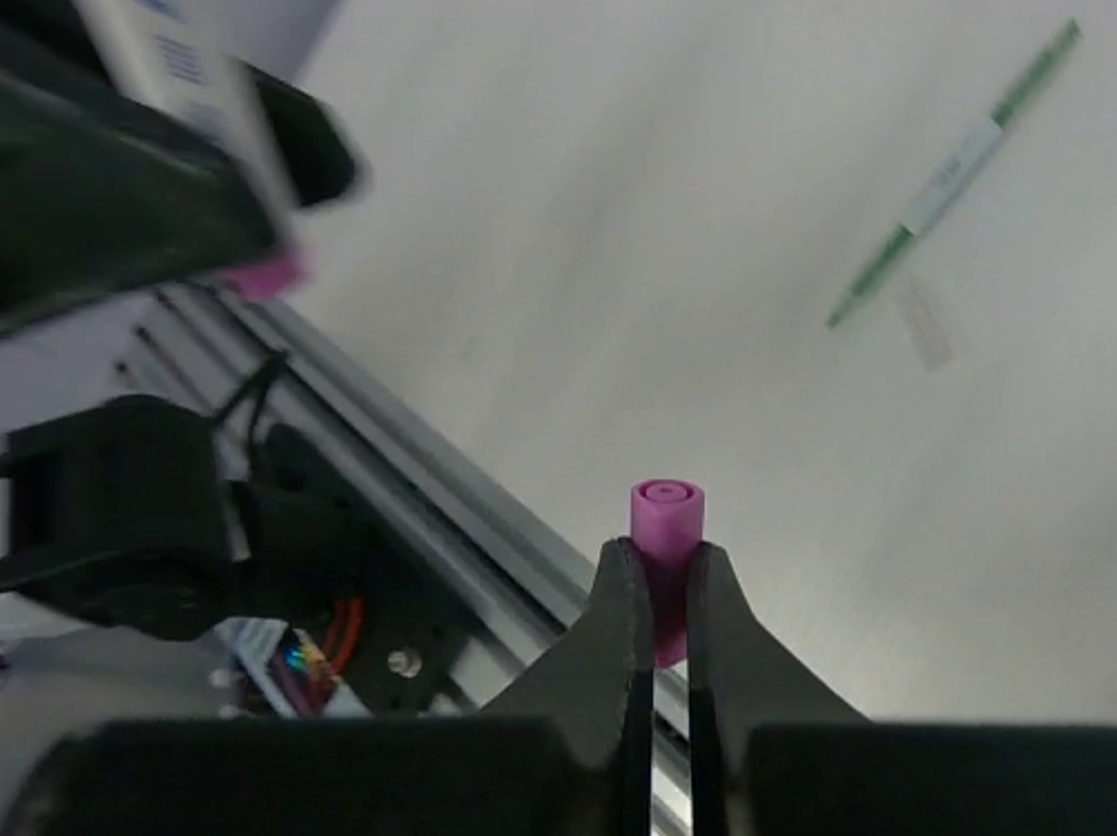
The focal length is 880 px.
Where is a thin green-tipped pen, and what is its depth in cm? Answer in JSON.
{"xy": [979, 143], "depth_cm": 32.1}
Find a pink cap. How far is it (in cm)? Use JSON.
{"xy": [667, 509], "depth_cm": 13.8}
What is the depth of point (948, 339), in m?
0.312
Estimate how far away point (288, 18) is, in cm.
59.4
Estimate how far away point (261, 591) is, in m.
0.385
